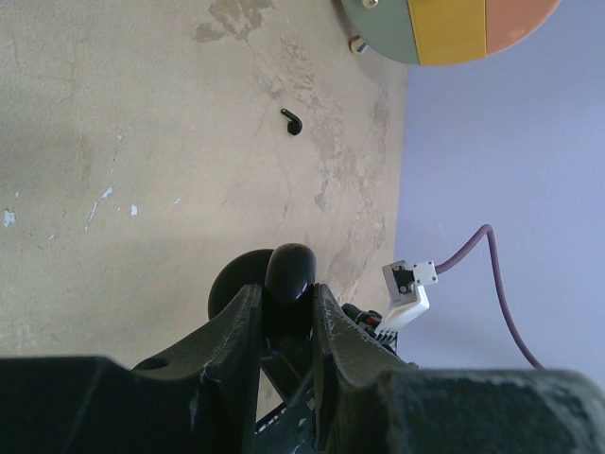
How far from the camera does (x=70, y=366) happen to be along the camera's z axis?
0.033 meters

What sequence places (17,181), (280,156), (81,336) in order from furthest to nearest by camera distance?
1. (280,156)
2. (81,336)
3. (17,181)

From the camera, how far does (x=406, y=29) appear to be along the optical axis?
0.441 metres

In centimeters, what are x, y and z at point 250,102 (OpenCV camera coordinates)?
(-5.3, -11.9, 34.1)

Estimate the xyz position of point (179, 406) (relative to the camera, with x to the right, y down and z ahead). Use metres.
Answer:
(-0.017, 0.023, 0.048)

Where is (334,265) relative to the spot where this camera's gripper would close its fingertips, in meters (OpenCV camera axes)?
(0.047, 0.026, 0.388)

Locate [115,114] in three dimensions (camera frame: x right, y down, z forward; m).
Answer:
(-0.121, -0.073, 0.230)

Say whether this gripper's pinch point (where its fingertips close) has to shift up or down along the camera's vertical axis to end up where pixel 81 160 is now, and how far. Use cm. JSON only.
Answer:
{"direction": "up", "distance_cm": 6.6}

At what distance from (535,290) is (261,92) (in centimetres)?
62.7

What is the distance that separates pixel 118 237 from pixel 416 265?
241 millimetres

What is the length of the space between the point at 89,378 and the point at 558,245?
2.595ft

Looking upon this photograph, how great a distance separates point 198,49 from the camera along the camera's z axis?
0.282 meters

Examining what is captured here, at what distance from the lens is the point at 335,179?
0.513 m

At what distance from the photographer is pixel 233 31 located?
1.025 feet

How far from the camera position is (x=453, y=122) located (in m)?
0.747

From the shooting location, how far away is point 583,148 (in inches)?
25.22

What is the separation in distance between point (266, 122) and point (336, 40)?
0.642 feet

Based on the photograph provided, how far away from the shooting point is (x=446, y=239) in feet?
2.497

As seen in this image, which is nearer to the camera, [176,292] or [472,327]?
[176,292]

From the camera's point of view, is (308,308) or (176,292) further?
(176,292)

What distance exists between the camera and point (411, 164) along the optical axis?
31.16 inches

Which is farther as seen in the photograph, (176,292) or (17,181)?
(176,292)

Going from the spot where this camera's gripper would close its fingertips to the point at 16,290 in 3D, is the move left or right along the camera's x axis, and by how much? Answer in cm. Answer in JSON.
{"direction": "left", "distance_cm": 14.6}

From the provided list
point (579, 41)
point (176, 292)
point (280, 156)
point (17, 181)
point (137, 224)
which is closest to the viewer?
point (17, 181)

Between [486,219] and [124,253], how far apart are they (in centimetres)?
67.5

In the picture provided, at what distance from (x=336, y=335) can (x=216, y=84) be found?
0.882 feet

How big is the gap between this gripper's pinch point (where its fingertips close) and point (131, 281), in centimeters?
15.3
